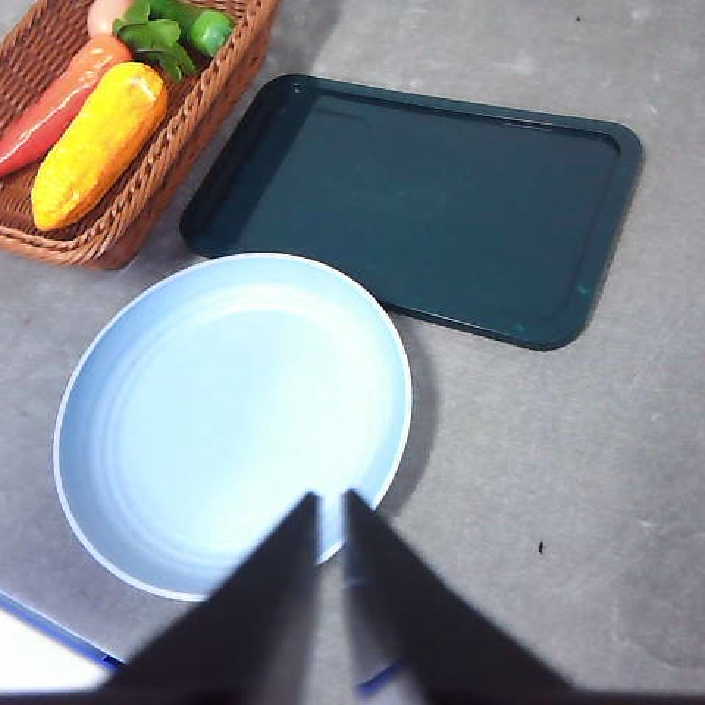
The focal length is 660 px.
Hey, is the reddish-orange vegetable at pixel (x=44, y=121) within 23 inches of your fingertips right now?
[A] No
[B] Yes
[B] Yes
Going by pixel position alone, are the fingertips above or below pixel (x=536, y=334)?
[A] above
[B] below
[B] below
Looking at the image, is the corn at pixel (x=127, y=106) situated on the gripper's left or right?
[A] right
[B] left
[B] left
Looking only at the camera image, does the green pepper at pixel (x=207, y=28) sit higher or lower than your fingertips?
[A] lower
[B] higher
[B] higher
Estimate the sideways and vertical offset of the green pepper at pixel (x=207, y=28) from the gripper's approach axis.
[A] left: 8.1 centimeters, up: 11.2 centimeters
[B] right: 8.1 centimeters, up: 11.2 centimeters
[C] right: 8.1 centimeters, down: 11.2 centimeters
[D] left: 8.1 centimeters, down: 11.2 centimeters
[A] left: 8.1 centimeters, up: 11.2 centimeters
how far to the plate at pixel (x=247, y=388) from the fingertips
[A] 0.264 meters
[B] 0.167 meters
[A] 0.264 meters
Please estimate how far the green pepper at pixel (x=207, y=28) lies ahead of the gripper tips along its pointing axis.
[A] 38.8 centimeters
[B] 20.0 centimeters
[A] 38.8 centimeters
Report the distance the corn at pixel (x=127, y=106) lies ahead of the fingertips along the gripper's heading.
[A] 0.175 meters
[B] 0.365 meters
[B] 0.365 meters
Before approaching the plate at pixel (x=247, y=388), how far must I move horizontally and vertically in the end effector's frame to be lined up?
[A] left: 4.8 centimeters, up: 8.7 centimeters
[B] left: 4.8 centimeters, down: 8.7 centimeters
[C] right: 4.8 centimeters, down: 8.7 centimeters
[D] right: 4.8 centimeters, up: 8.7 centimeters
[B] left: 4.8 centimeters, down: 8.7 centimeters
